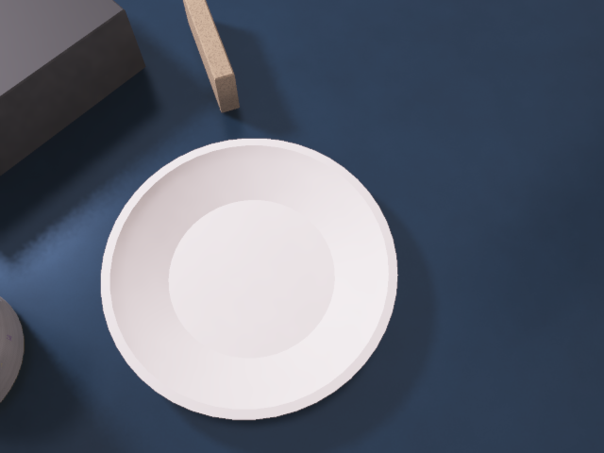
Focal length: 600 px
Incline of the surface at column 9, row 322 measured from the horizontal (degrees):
90
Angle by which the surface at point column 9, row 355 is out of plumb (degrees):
0
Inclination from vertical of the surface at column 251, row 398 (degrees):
58
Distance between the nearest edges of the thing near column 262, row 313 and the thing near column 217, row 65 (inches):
1
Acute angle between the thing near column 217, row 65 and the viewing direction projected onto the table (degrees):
21
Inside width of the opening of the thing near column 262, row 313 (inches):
6
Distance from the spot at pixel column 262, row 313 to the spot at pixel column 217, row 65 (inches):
5
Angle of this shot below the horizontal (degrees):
67
